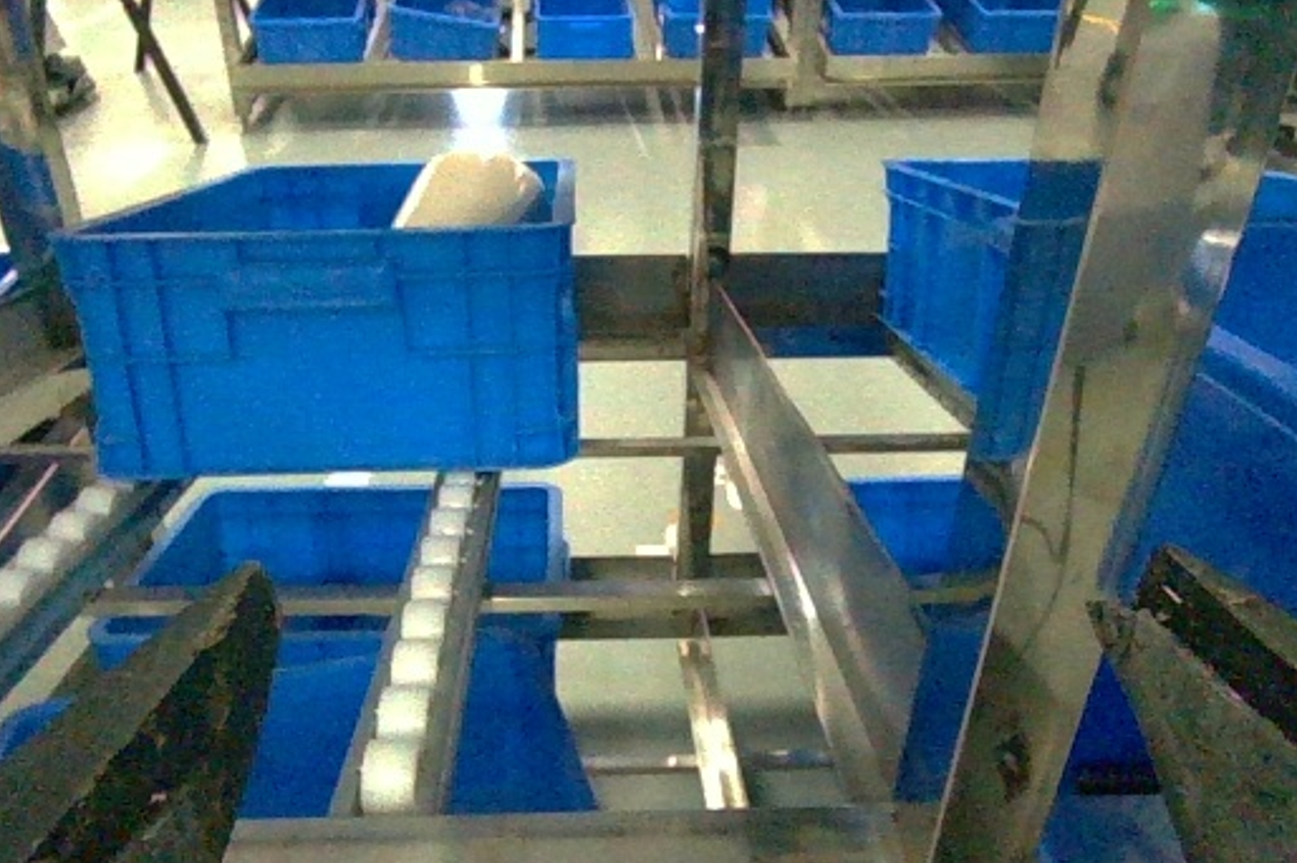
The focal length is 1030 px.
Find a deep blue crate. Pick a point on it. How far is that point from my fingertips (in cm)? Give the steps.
Where the fingertips would meet: at (709, 607), depth: about 10.0 cm
Deep blue crate: at (316, 319), depth: about 62.7 cm
Ahead = object depth - fingertip depth = 62.7 - 10.0 = 52.7 cm
Right of the fingertips: about -19.4 cm
Down from the fingertips: about -5.7 cm
Straight-line distance = sqrt(ahead^2 + right^2 + down^2) = sqrt(52.7^2 + (-19.4)^2 + (-5.7)^2) = 56.4 cm
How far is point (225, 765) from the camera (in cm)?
8.8
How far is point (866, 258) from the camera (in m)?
1.023
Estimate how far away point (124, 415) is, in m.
0.642
